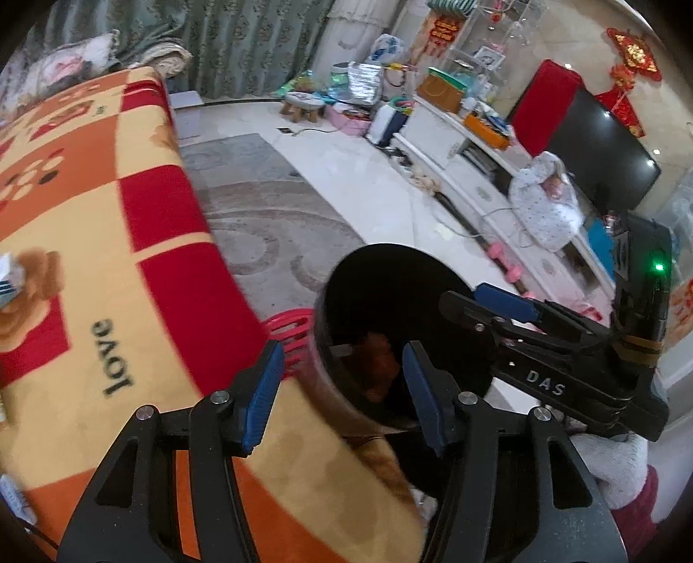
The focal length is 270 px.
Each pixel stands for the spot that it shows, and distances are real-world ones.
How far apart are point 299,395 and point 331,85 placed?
1.665m

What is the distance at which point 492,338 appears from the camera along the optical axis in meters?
0.149

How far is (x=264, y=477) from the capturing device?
10.1cm

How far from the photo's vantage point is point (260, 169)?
0.902 meters

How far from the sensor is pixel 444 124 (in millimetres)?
1003

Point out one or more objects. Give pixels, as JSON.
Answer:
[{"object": "bin", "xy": [390, 295]}, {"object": "red slotted basket", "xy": [290, 334]}]

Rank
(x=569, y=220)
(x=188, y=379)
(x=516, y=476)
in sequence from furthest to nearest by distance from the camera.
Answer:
1. (x=569, y=220)
2. (x=188, y=379)
3. (x=516, y=476)

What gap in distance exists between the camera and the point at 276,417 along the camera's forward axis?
0.125 metres

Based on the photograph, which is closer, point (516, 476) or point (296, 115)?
point (516, 476)

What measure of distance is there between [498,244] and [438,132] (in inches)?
23.01

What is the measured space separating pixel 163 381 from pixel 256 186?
2.778 feet

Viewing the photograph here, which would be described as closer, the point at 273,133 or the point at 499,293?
the point at 499,293

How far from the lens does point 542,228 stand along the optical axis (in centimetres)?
83.0

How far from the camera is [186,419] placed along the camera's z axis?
0.217ft

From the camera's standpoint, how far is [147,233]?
0.496 ft

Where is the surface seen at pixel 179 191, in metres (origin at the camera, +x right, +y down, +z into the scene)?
(-0.136, -0.077, 0.184)

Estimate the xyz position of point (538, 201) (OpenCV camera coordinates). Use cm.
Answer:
(74.9, -31.5, 79.0)

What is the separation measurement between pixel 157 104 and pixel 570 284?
1.420m
